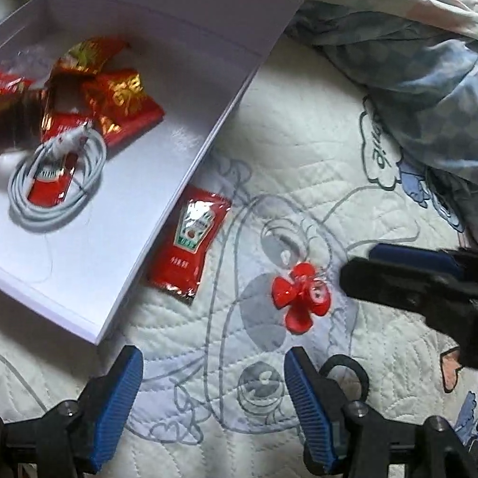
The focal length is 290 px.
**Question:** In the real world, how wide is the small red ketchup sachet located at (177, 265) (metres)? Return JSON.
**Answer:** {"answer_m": 0.031}

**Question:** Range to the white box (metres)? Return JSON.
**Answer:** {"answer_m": 0.156}

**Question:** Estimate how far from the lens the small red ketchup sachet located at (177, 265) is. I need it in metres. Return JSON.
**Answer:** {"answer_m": 0.198}

